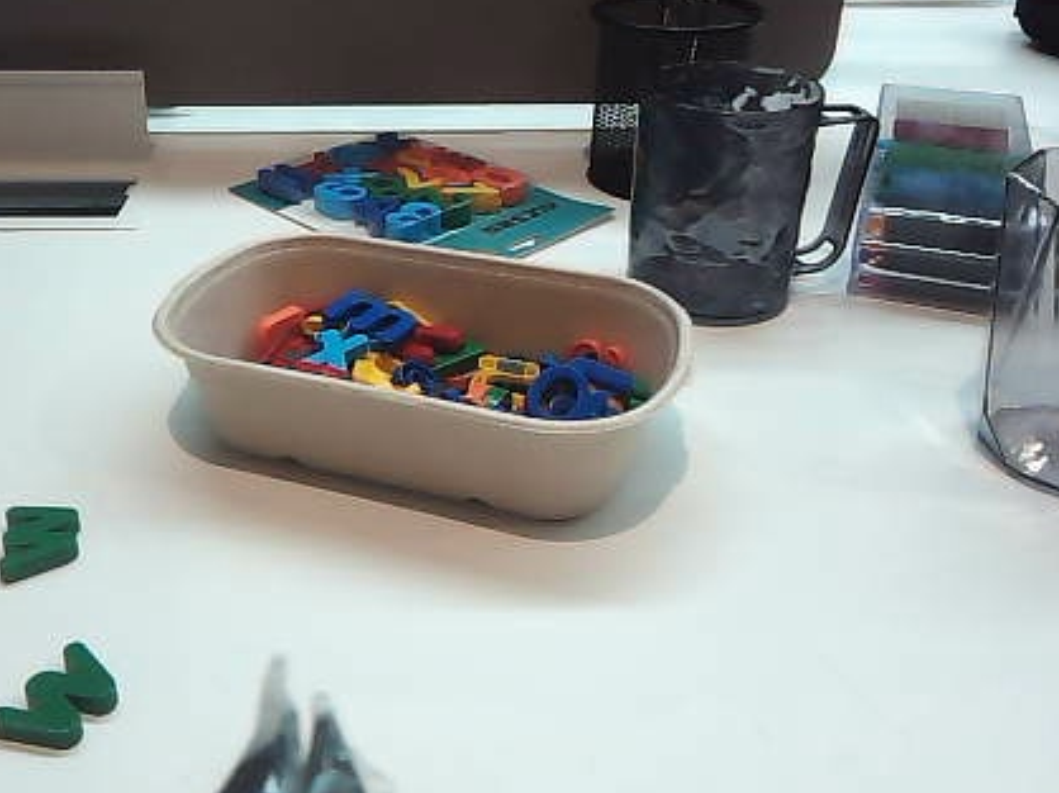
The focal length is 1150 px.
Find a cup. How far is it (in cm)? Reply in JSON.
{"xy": [728, 130], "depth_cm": 46.1}
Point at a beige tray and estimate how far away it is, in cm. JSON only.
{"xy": [535, 467], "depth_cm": 35.9}
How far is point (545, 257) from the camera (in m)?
0.567
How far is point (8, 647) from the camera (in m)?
0.331
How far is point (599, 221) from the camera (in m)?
0.604
